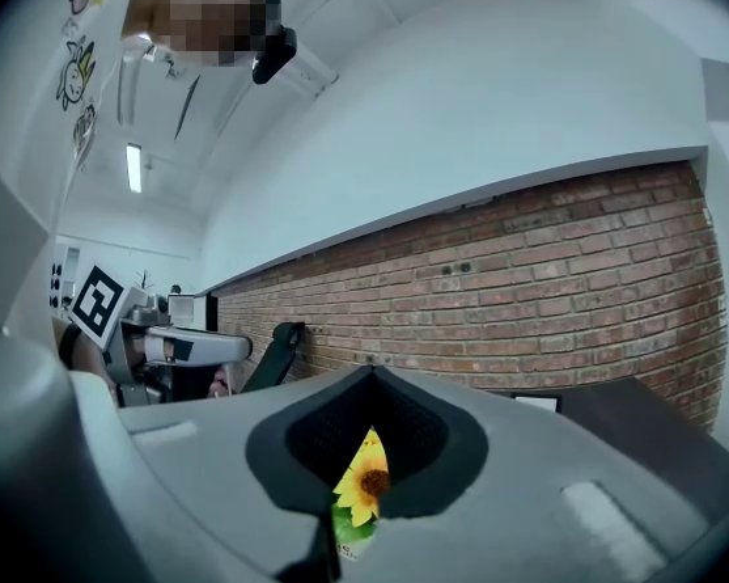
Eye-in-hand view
farther target (the point at (279, 281), the point at (426, 108)):
the point at (279, 281)
closer: the point at (287, 142) or the point at (492, 198):
the point at (492, 198)
the point at (253, 202) vs the point at (403, 126) nearer:
the point at (403, 126)
the point at (308, 366) camera depth:
118.2 cm
